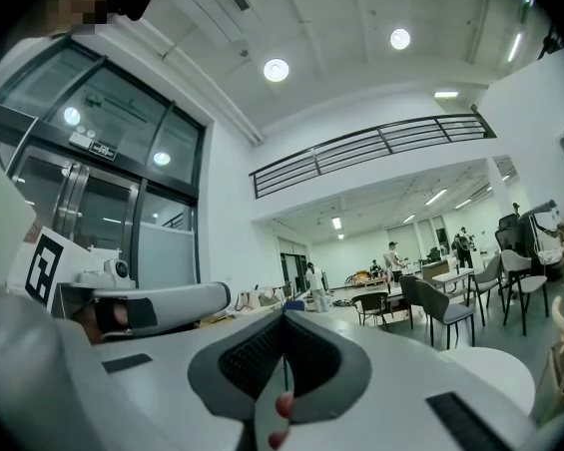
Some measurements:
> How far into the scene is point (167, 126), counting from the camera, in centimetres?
235.7 centimetres
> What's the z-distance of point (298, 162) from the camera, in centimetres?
360.9 centimetres
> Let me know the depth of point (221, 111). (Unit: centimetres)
336.2 centimetres
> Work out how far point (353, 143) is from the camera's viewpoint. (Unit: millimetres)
3142 millimetres
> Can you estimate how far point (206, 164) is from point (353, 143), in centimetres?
329.6 centimetres
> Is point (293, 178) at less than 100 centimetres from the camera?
nope
